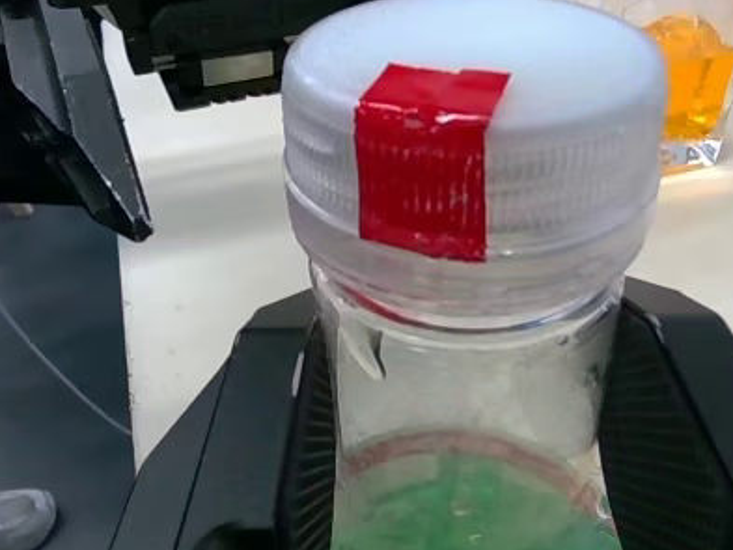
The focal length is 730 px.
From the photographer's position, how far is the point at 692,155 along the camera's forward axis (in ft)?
1.27

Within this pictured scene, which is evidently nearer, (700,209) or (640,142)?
(640,142)

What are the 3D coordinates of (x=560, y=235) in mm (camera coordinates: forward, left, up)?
(63, -17, 3)

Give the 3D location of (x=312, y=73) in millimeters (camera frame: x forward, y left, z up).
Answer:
(67, 5, 19)

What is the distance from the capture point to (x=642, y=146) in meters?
0.06

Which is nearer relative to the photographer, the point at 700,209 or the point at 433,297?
the point at 433,297

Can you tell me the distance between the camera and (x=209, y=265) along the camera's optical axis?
1.112 ft

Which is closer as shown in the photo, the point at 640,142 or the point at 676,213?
the point at 640,142

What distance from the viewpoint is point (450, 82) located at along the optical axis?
6.4 cm

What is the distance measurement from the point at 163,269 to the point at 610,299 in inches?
11.24

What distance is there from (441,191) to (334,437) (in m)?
0.04

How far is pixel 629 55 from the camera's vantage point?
0.07m

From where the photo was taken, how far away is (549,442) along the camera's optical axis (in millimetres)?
85

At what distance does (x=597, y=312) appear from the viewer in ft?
0.25

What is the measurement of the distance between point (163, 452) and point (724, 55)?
14.29 inches

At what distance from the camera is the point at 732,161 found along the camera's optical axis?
15.76 inches

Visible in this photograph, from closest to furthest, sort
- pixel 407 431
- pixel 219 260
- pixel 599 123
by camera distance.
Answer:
pixel 599 123, pixel 407 431, pixel 219 260

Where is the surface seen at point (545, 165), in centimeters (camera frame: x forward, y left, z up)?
(6.0, -1.5, 0.9)

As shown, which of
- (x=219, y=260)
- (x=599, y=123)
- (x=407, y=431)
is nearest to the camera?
(x=599, y=123)

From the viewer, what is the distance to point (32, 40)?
149 mm

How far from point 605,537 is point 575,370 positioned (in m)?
0.03
